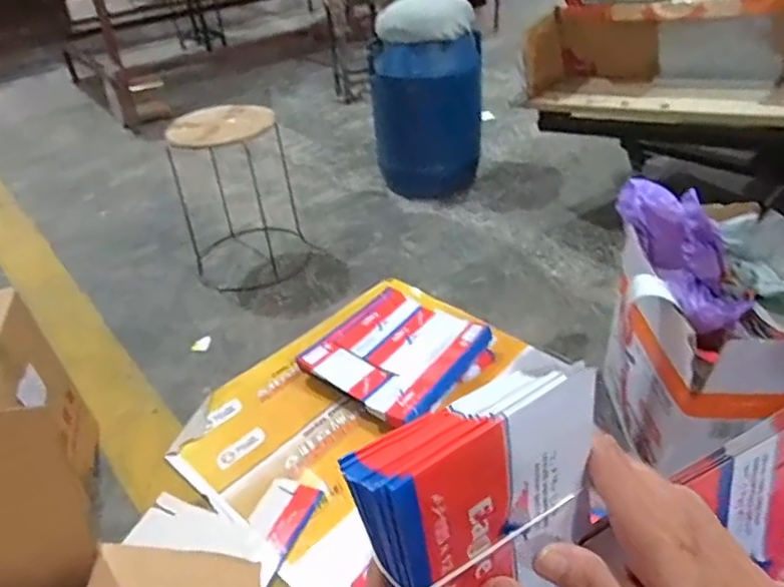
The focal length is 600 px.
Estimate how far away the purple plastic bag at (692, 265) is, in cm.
103.1
